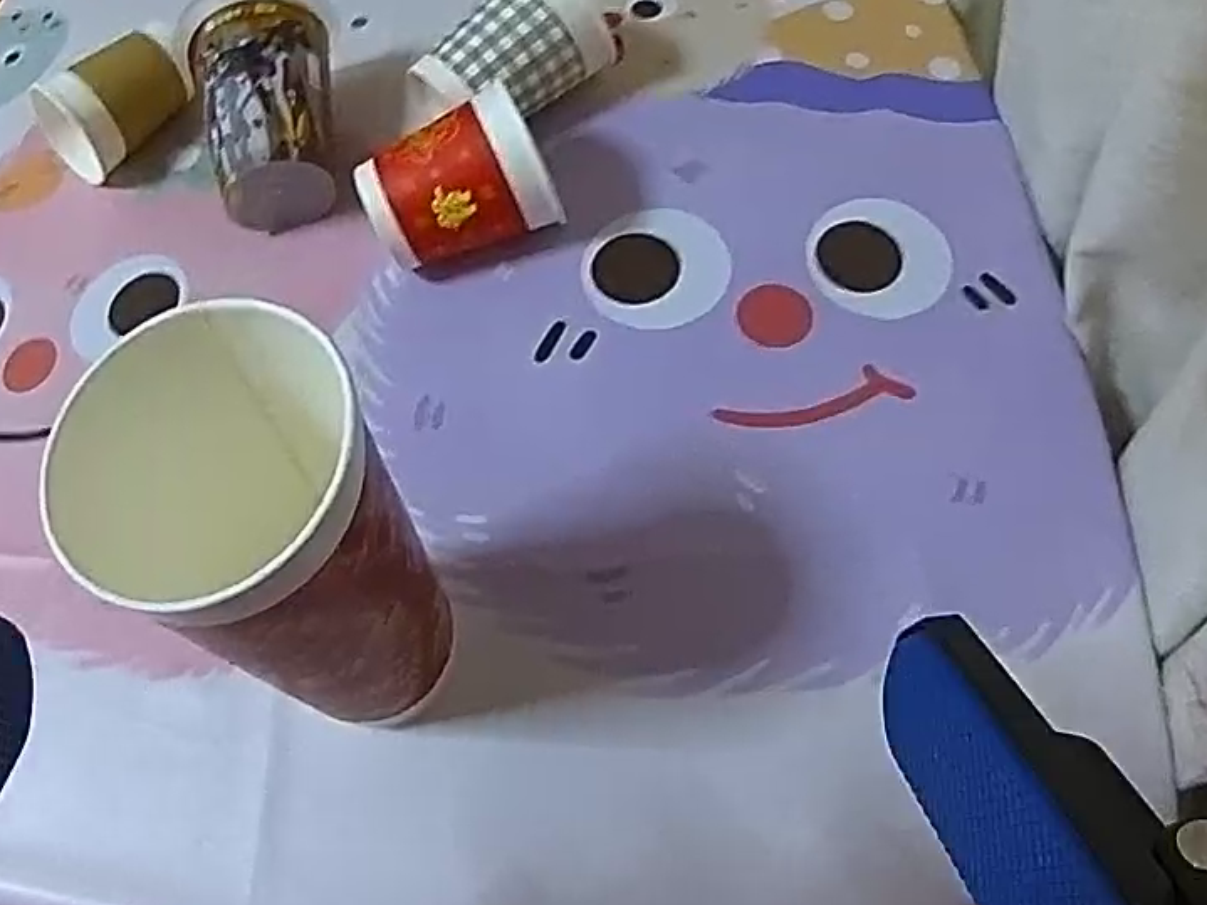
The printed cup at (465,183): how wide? 75 mm
